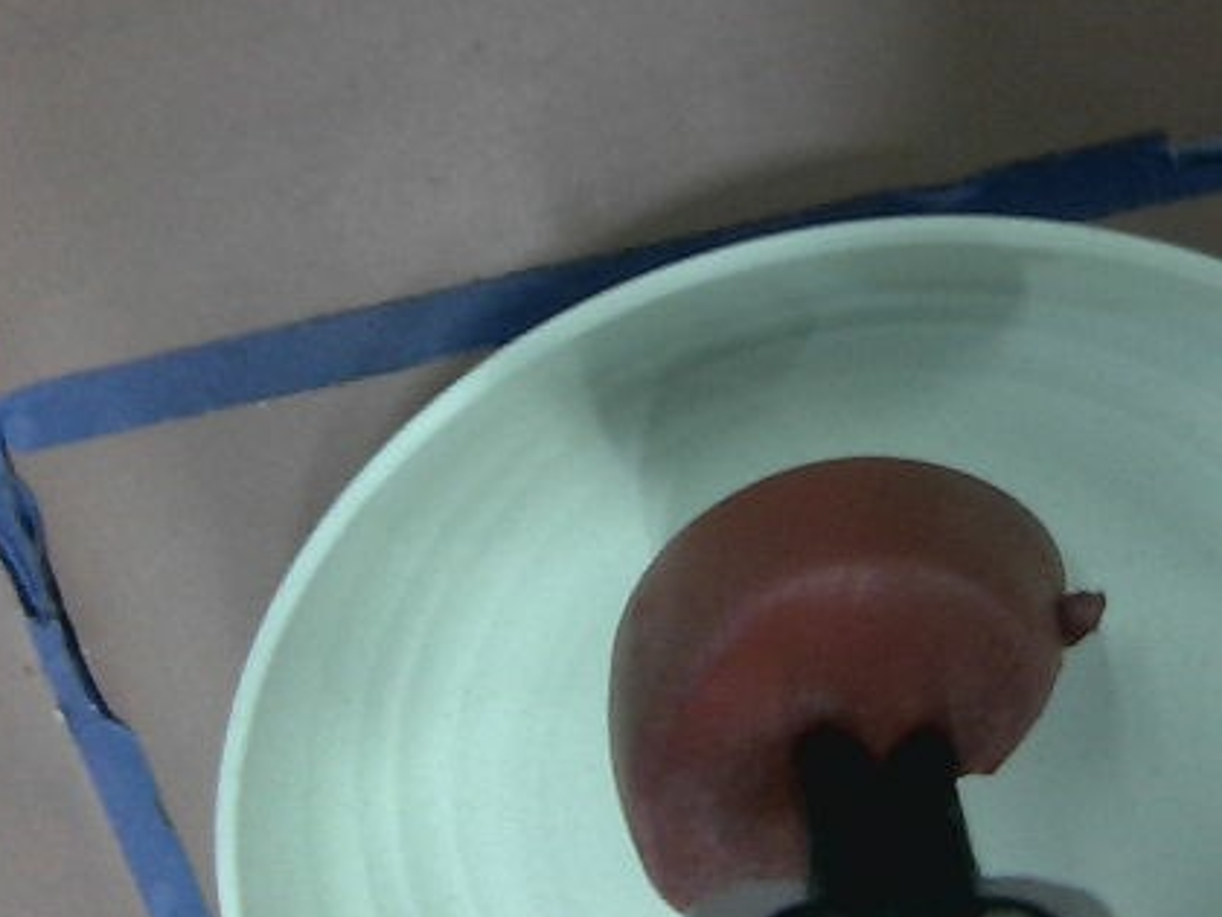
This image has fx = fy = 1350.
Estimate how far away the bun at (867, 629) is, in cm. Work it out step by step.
Physical size ≈ 6.0 cm
Endpoints: (614, 778), (1041, 528)
Apparent size = √((1041 − 614)² + (778 − 528)²) = 495 px
Depth = focal length × physical size ÷ apparent size = 1350 × 6.0 ÷ 495 = 16.4 cm
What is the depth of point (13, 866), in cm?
22.3
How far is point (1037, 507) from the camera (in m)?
0.197
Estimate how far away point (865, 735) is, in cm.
15.2
